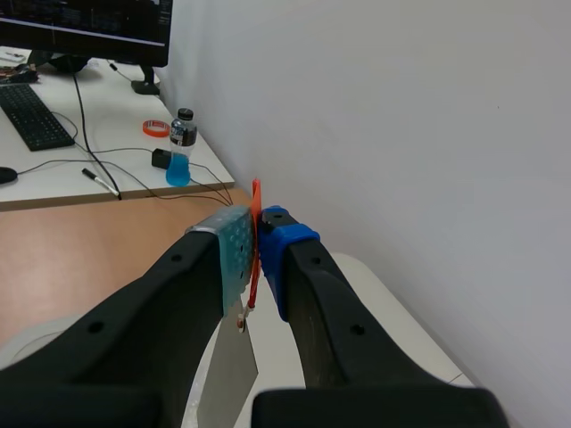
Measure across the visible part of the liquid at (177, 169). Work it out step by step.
True span ≈ 9.4 cm
Endpoints: (177, 153), (177, 185)
Span in the image = 185 - 153 = 32 px
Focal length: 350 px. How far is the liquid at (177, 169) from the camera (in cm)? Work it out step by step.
Distance from the camera = focal length · true span / span in the image = 350 · 9.4 / 32 = 102.8 cm
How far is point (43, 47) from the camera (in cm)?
107.3
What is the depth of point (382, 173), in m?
0.676
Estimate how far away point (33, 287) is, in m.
0.660
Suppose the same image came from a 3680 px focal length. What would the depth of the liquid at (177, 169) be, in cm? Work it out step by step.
Distance from the camera = focal length · true span / span in the image = 3680 · 9.4 / 32 = 1081.0 cm
